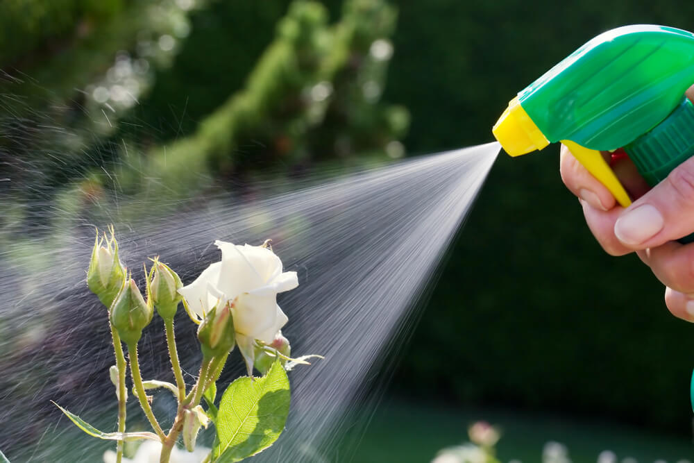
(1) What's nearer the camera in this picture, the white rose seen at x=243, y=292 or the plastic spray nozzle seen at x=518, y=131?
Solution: the white rose
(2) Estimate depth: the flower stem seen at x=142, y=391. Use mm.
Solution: 381 mm
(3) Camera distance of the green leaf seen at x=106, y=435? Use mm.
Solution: 366 mm
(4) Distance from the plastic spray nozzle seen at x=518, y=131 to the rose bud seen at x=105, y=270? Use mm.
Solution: 240 mm
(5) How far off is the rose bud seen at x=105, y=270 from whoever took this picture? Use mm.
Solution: 383 mm
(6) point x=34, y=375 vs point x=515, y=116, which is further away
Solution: point x=515, y=116
